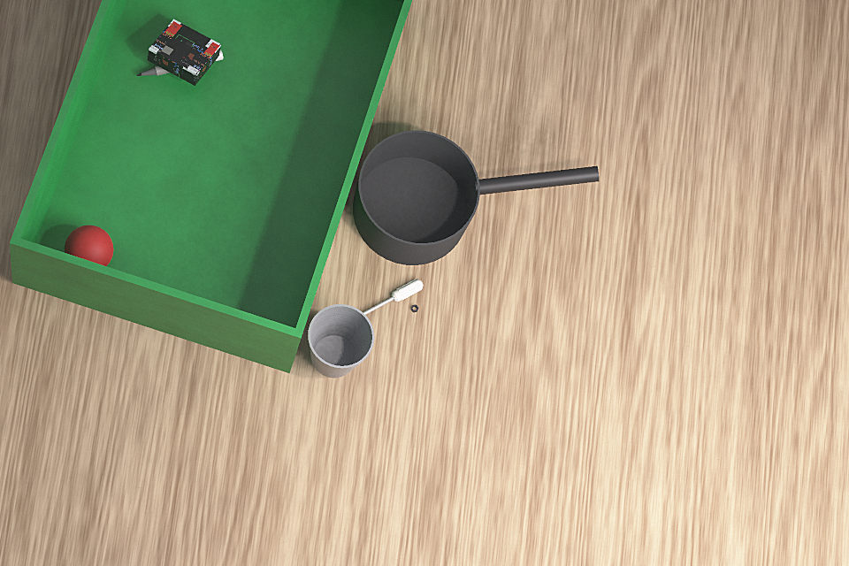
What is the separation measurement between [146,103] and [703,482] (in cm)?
94.9

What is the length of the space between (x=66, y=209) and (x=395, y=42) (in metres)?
0.513

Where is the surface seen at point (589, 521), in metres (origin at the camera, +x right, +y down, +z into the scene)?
(0.227, 0.328, 3.274)

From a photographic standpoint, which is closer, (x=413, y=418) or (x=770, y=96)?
(x=413, y=418)

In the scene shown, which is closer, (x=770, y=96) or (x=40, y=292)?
(x=40, y=292)

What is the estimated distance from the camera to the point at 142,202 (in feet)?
10.900

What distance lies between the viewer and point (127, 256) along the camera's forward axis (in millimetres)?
3295

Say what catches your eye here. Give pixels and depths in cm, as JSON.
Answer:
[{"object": "cup", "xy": [340, 340], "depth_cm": 330.0}, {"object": "pot", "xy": [431, 195], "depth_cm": 338.6}]

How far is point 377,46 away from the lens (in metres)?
3.447

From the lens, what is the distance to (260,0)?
3.443m

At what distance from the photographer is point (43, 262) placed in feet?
10.291

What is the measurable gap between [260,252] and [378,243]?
16.7cm

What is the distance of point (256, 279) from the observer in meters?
3.311

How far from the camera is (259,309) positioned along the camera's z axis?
3.298m

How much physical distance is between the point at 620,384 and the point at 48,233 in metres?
0.826

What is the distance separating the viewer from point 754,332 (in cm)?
339.5

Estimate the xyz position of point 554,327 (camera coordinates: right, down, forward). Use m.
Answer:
(0.184, 0.063, 3.355)
